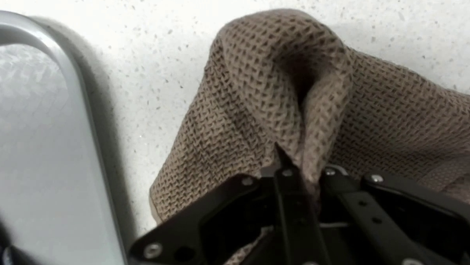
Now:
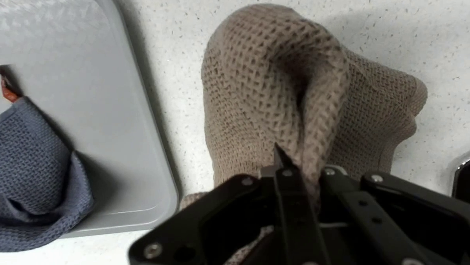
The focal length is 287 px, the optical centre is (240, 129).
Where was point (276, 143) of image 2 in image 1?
moved
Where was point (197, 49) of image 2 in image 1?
[178, 125]
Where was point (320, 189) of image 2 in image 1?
on the gripper
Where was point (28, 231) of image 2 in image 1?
out of view
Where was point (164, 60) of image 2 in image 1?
[135, 136]
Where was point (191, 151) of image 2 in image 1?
hidden
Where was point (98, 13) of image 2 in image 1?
[57, 77]
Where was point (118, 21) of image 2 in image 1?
[76, 86]
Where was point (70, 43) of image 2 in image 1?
[20, 110]
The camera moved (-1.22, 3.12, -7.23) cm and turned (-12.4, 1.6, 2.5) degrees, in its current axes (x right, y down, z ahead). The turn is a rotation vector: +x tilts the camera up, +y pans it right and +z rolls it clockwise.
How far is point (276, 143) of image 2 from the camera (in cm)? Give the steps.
Same point in image 1: it moved, so can't triangulate
Depth by eye ≈ 14.1 cm
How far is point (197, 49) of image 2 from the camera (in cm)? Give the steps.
Same point in image 1: (178, 125)
Lens distortion: small
Without the rotation = (178, 125) rotated by (12.4, -1.6, -2.5) degrees = (166, 64)
Disparity in x = 166 - 197 = -31 px
Pixels from centre = 166 - 240 = -74 px
Depth = (focal length × move right - pixels from centre × move ahead) / disparity = (287 × (-1.22) - (-74) × (-7.23)) / (-31) = (-350.14 - 535.02) / (-31) = -885.16 / (-31) = 28.6 cm
